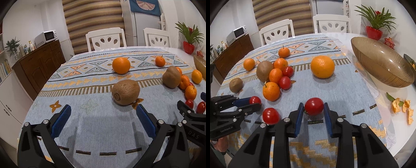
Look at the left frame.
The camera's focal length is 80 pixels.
Depth comparison between the orange at (121,65) and the spot at pixel (154,110): which is farther?
the orange at (121,65)
Is the patterned cloth at (90,129) less than 20 centimeters away from where the picture was taken? Return a boolean.
true
How distant is the patterned cloth at (90,129) from the spot at pixel (154,110) in centimetres?
13.4 centimeters
Compared with the spot at pixel (79,95), is the spot at pixel (96,55) closer to the camera? Return a boolean.
false
If I'm looking through this camera, how far away is the spot at pixel (124,78) in centimetres?
23.5 centimeters
